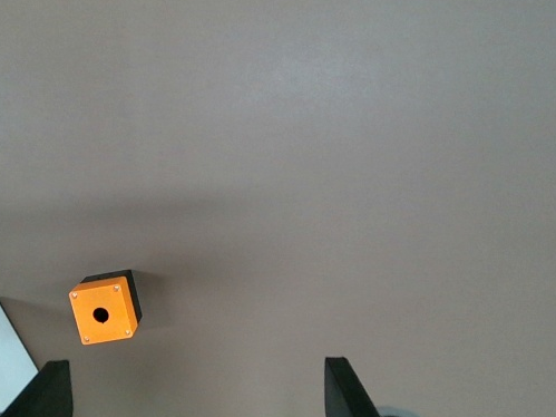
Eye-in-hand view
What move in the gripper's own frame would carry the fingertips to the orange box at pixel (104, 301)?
149 millimetres left / 112 millimetres down / 402 millimetres forward.
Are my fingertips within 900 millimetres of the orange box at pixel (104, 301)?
Yes.
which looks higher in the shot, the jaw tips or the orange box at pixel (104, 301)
The orange box at pixel (104, 301).
